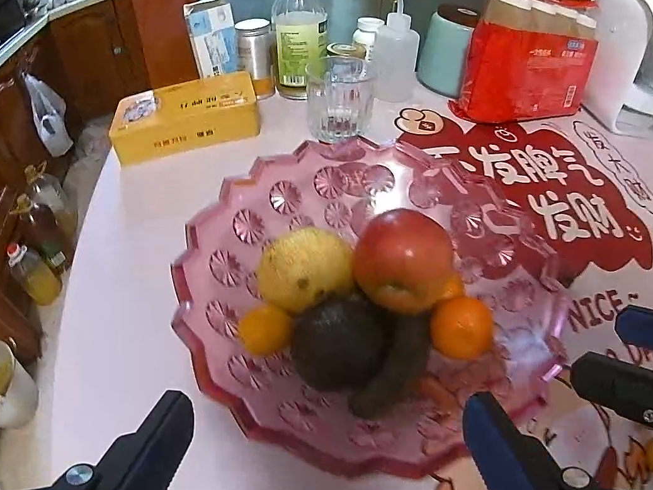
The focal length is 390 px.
Q1. What gripper opening do I need for the yellow pear seen at (302, 269)?
(1) 194 mm
(2) 48 mm
(3) 390 mm
(4) 96 mm
A1. 2

Q2. Determine whether the red pack seen at (528, 55) or the dark elongated fruit seen at (396, 370) is closer to the camera.
(1) the dark elongated fruit
(2) the red pack
A2. 1

Q3. How distant is the yellow pear seen at (302, 269) from the red pack seen at (528, 55)?
(1) 221 mm
(2) 437 mm
(3) 1709 mm
(4) 864 mm
A3. 2

Q4. Which object lies further away from the lens, the yellow pear seen at (302, 269) or the yellow tin seen at (184, 119)?
(1) the yellow tin
(2) the yellow pear
A4. 1

Q5. distance from camera to the dark avocado seen at (339, 344)?
(1) 339 mm
(2) 227 mm
A5. 2

